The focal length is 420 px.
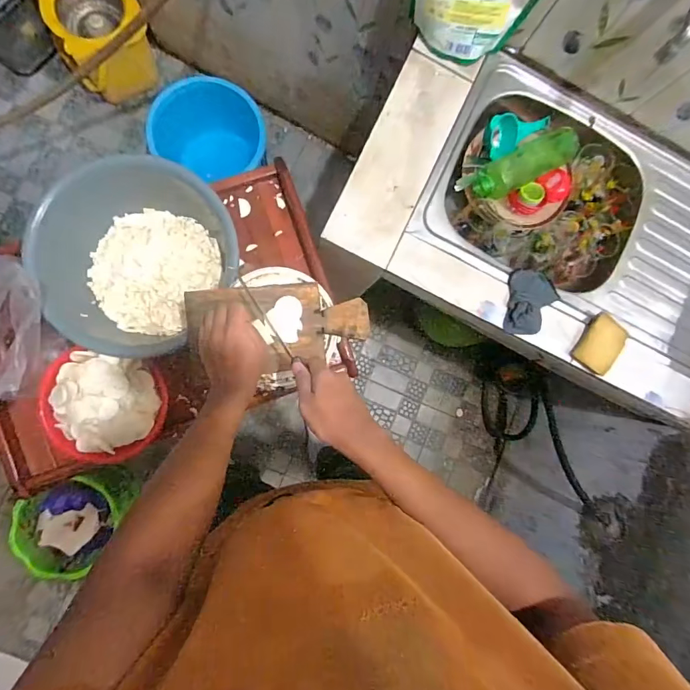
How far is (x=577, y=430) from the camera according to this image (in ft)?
3.51

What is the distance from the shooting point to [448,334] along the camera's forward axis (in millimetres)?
1446

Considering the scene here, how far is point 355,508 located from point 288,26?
1162mm

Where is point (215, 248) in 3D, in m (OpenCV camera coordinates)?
(-0.234, -0.174, 0.750)

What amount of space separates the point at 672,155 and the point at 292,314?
83.4cm

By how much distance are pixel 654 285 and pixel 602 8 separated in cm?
49.5

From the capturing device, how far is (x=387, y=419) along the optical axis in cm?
143.3

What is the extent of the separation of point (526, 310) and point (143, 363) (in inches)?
26.63

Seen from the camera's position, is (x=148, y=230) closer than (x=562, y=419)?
Yes

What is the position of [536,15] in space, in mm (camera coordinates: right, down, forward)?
(322, -553, 700)

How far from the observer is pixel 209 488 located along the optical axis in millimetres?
442

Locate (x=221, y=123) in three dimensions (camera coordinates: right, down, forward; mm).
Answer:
(-348, -623, 1171)

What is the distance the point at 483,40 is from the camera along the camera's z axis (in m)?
0.73

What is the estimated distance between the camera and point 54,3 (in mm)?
1137

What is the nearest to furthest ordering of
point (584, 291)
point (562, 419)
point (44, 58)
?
point (584, 291)
point (562, 419)
point (44, 58)

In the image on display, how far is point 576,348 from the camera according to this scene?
79.5 cm

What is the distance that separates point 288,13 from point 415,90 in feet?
1.61

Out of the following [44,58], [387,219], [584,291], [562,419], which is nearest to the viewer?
[387,219]

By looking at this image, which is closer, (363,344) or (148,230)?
(148,230)

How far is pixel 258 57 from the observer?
1244mm

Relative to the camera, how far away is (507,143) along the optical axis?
2.679ft

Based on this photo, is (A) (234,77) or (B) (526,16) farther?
(A) (234,77)

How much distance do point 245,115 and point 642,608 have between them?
151.8 cm
